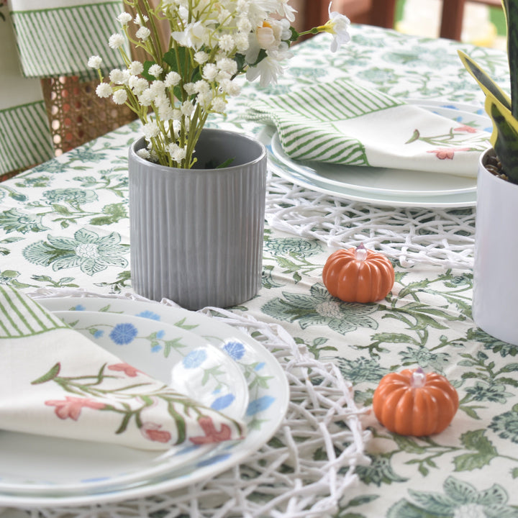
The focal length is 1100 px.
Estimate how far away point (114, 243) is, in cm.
102.2
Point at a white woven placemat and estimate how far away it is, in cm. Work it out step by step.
Location: (374, 226)
Opposite edges: (266, 204), (473, 244)
Apparent size = sqrt((473 - 266)^2 + (244 - 204)^2) = 211 px
Actual size ≈ 20.1 cm
Depth = focal length * actual size / apparent size = 1100 * 20.1 / 211 = 104.8 cm
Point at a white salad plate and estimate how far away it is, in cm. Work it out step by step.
Location: (385, 178)
Opposite edges: (275, 172), (475, 178)
Apparent size = sqrt((475 - 275)^2 + (178 - 172)^2) = 200 px
Actual size ≈ 19.8 cm
Depth = focal length * actual size / apparent size = 1100 * 19.8 / 200 = 108.9 cm
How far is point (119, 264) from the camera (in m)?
0.987
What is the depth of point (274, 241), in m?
1.035
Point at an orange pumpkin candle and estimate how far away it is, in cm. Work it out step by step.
Location: (415, 402)
Opposite edges: (373, 401), (457, 404)
Apparent size = sqrt((457 - 373)^2 + (404 - 401)^2) = 84 px
Actual size ≈ 6.1 cm
Depth = focal length * actual size / apparent size = 1100 * 6.1 / 84 = 79.9 cm
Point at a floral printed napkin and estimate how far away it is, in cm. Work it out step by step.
Location: (370, 131)
Opposite edges: (249, 107), (486, 148)
Apparent size = sqrt((486 - 249)^2 + (148 - 107)^2) = 241 px
Actual size ≈ 24.9 cm
Depth = focal length * actual size / apparent size = 1100 * 24.9 / 241 = 113.7 cm
